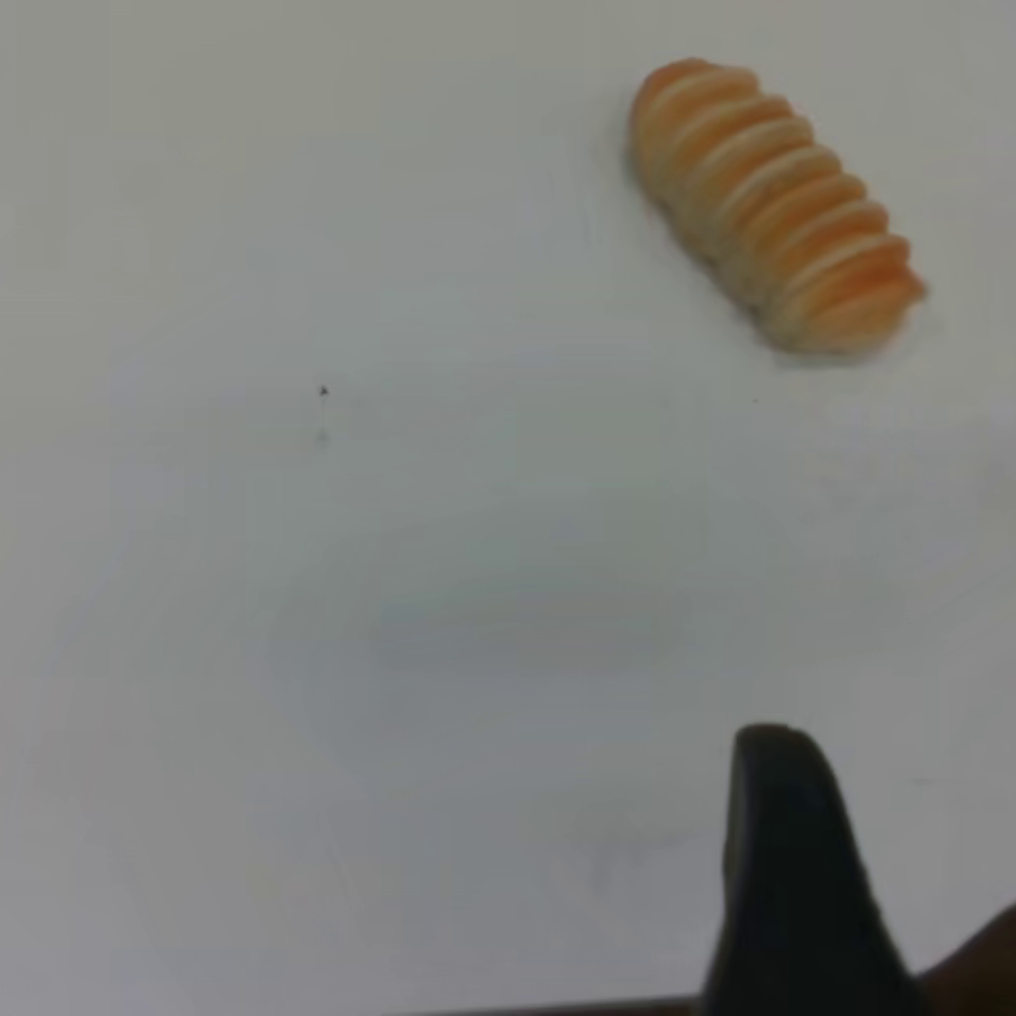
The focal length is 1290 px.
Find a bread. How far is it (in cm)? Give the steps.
Pixel: (763, 202)
Edges: (650, 75), (886, 340)
Apparent size = sqrt((886 - 650)**2 + (340 - 75)**2) = 355 px
True size ~ 12.6 cm
Distance from the camera = focal length * true size / apparent size = 1290 * 12.6 / 355 = 45.8 cm
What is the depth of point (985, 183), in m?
0.50
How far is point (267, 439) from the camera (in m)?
0.45
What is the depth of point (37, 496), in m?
0.44
